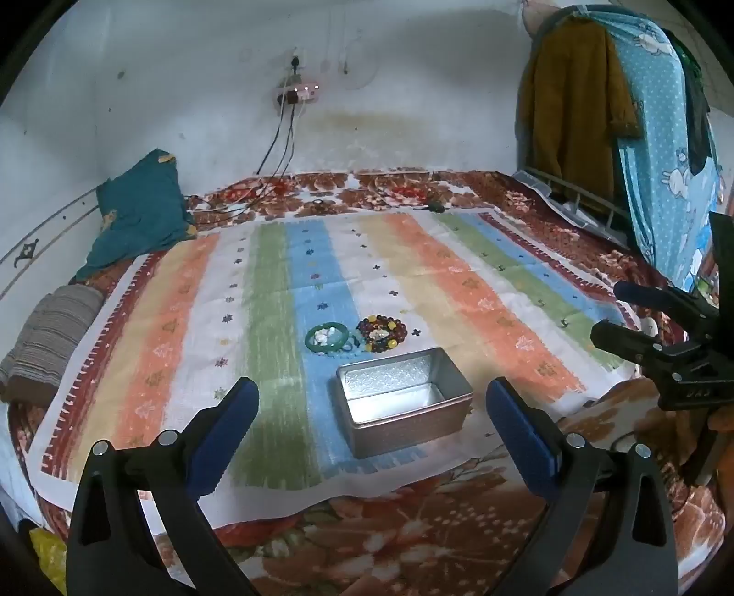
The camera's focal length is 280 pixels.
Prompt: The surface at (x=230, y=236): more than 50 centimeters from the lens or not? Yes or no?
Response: yes

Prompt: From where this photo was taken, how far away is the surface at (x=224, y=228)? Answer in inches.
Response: 32.5 inches

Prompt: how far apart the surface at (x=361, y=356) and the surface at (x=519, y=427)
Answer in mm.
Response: 365 millimeters

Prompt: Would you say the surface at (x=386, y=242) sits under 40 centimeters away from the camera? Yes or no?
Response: no

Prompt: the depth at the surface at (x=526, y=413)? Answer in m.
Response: 0.081 meters

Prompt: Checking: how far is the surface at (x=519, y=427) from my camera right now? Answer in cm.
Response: 7.9 centimeters

